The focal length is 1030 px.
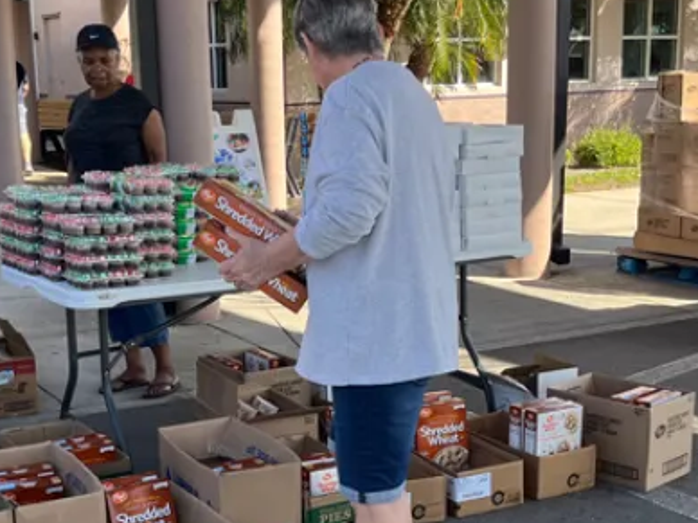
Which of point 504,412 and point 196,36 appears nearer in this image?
point 504,412

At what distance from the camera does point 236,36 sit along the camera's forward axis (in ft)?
52.4

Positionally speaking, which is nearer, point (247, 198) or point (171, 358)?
point (247, 198)

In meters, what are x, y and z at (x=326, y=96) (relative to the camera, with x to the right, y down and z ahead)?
(-0.06, -0.42, 2.62)

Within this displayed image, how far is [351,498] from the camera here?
275cm

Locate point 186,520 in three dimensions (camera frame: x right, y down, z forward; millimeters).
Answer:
(-536, 856, 3359)

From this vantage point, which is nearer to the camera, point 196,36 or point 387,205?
point 387,205

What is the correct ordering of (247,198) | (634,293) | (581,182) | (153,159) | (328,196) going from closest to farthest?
(328,196) < (247,198) < (153,159) < (634,293) < (581,182)

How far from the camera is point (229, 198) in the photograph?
3157 millimetres

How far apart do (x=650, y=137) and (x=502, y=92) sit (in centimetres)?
882

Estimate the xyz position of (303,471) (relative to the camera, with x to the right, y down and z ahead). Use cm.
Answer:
(-16, 72, 355)

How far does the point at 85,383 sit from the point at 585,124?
1428 cm

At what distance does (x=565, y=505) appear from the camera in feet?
13.7

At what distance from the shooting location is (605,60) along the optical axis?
736 inches

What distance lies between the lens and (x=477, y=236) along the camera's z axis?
15.9ft

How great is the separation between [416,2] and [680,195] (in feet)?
25.7

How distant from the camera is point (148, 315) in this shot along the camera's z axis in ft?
17.5

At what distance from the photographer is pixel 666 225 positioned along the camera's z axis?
8.37 meters

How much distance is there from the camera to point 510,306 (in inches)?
300

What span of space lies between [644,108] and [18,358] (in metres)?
15.9

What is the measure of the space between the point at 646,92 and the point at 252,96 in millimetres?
9998

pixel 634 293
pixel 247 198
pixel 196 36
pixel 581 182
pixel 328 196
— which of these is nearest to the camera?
pixel 328 196

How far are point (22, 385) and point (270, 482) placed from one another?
6.99 ft
